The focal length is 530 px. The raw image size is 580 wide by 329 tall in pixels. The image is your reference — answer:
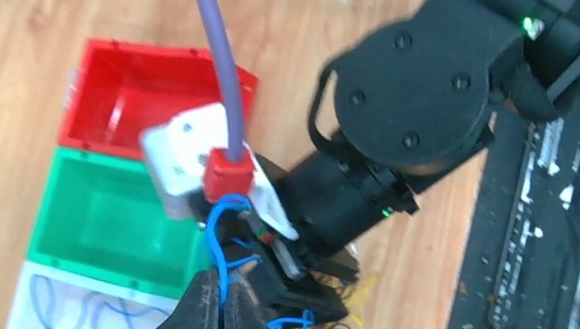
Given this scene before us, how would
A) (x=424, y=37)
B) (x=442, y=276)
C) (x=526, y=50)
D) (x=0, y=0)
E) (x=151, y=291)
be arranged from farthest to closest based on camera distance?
(x=0, y=0) → (x=442, y=276) → (x=151, y=291) → (x=526, y=50) → (x=424, y=37)

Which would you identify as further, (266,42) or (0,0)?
(0,0)

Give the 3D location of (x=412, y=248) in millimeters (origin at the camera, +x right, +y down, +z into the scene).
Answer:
(118, 83, 533)

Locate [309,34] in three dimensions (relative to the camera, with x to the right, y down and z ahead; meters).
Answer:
(0.019, -0.141, 0.607)

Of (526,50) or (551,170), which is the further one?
(551,170)

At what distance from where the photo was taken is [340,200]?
28.9 cm

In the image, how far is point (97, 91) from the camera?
56.9cm

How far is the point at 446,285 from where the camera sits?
1.701ft

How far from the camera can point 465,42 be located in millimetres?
211

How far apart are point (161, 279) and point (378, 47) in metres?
0.413

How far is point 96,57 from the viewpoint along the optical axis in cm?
55.4

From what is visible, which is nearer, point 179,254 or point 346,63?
point 346,63

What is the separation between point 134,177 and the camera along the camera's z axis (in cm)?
54.3

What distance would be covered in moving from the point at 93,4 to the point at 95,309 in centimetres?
37.6

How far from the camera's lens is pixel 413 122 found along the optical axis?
212 millimetres

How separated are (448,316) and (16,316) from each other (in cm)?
42.1

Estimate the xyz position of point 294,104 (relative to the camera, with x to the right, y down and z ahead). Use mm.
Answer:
(3, -63, 587)

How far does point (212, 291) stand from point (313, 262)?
0.521 ft

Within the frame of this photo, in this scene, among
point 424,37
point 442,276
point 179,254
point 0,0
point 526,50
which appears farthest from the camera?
point 0,0

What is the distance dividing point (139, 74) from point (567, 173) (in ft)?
1.470

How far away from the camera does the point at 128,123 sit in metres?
0.606

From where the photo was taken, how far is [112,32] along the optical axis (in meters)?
0.643

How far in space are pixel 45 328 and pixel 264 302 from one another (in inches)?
14.72
